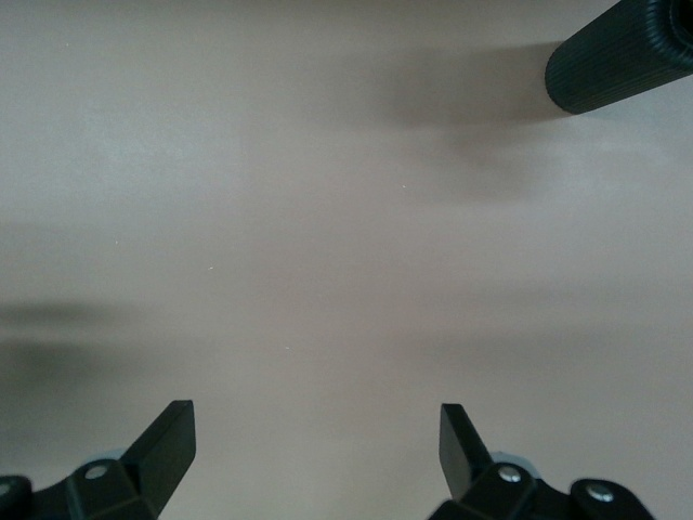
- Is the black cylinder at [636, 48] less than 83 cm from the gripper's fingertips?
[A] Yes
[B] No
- A
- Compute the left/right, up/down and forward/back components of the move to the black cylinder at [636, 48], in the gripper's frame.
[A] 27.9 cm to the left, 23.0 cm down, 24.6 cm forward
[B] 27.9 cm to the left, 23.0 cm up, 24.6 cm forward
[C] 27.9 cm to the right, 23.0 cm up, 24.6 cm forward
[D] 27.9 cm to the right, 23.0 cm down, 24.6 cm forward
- C
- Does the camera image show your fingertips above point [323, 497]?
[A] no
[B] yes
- B
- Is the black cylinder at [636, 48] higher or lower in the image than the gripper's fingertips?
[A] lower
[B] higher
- B
